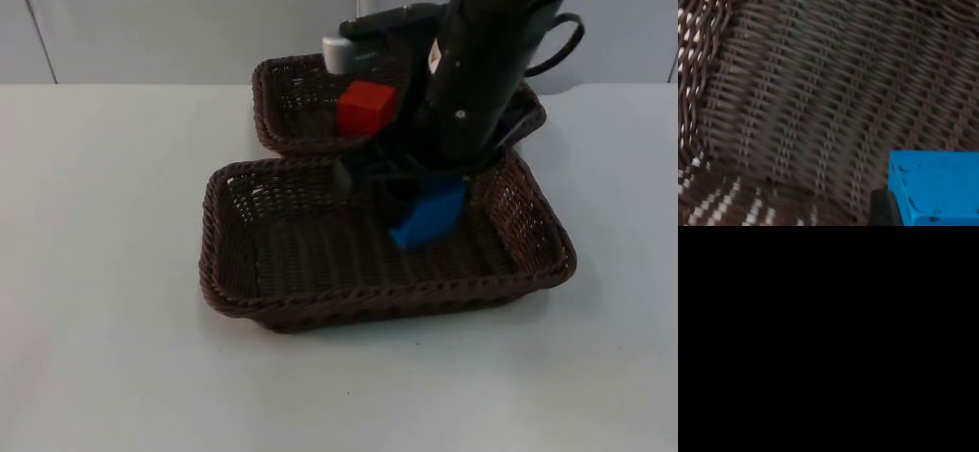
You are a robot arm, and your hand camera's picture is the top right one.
Who's closer to the camera, the surface at 794,30 or the blue cube at 957,197?

blue cube at 957,197

Based on this photo, what's the distance between the surface at 864,144 and the blue cube at 957,197? (Unit: centimetres)

11

What's the range from the camera to the surface at 679,47? (Unit: centimetres)

18

At what distance from the camera does the surface at 864,144 appear? (Unit: centimetres)

19

Compute the depth of the surface at 932,61 in camera coordinates. (Unit: centimetres)

19

What's the as-the-crow-flies distance from the surface at 873,52 to the surface at 878,19? (Unit: centimetres)

2

How far from the camera would you say the surface at 920,205 is? (Unit: centimetres)

8

